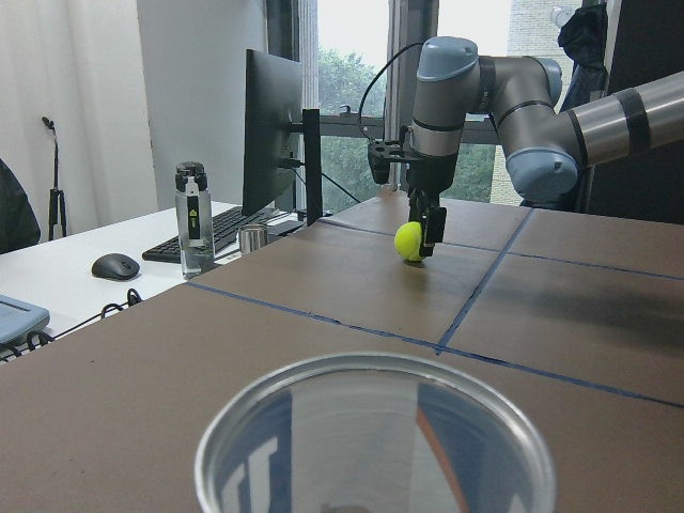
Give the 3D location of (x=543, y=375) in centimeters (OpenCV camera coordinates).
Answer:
(21.4, 12.4, 52.9)

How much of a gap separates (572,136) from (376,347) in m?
0.348

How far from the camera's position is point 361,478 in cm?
38.5

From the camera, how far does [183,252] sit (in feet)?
3.358

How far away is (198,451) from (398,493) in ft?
0.544

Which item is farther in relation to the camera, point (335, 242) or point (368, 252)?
point (335, 242)

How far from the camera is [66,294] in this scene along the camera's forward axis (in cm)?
95.6

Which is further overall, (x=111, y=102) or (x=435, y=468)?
(x=111, y=102)

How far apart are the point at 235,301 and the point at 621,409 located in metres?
0.479

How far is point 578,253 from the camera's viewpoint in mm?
916

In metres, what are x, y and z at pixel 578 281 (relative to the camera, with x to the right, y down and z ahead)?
(0.370, 0.035, 0.780)

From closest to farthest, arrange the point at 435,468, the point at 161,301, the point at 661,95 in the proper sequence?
the point at 435,468, the point at 661,95, the point at 161,301

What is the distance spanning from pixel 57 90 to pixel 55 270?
160.7 cm

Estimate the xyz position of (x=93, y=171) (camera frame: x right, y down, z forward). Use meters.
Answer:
(-1.232, -0.435, 2.458)

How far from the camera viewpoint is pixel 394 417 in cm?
45.7

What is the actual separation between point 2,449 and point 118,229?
3.512 feet

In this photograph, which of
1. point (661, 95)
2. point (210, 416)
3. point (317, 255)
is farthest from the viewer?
point (317, 255)

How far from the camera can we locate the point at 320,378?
1.691 ft

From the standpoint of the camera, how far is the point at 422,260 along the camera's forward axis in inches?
34.41

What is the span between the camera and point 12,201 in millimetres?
1441

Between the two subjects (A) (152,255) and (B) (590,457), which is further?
(A) (152,255)

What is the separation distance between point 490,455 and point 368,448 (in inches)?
3.95

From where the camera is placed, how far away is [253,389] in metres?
0.494
